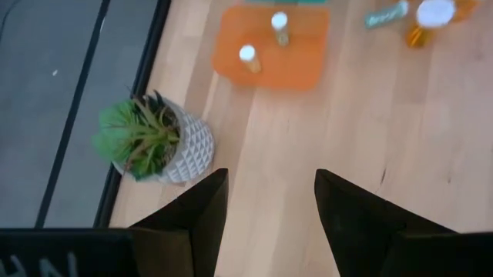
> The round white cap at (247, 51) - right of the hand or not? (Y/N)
N
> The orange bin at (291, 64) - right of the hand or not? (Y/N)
Y
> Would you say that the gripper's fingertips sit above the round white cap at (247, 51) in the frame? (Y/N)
N.
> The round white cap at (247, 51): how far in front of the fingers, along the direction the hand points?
35.1 centimeters ahead.
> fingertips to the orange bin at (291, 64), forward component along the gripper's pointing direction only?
39.0 centimeters or so.
